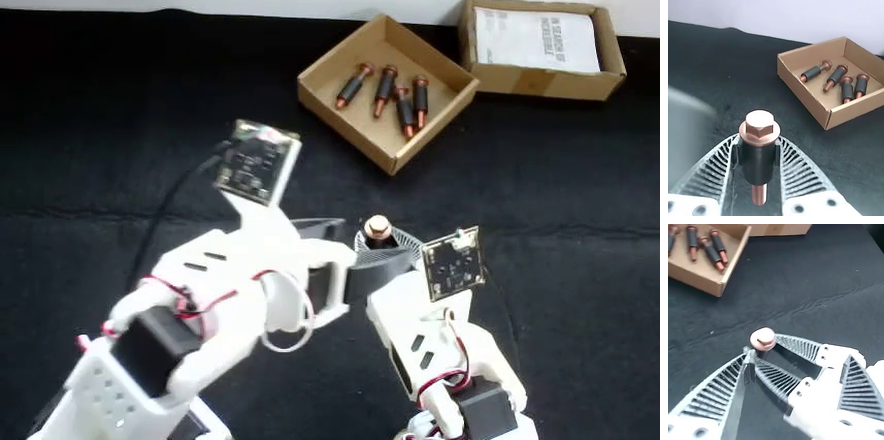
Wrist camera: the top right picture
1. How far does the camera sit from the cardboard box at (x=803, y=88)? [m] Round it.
0.31 m.
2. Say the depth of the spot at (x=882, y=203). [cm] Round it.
24 cm from the camera.
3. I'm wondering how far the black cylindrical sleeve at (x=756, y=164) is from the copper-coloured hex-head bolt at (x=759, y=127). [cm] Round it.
Just about 3 cm.
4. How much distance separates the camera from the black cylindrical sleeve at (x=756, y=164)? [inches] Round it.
Estimated at 5 in.
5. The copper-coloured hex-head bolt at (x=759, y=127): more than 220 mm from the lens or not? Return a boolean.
False
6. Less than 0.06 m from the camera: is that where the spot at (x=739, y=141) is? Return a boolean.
False
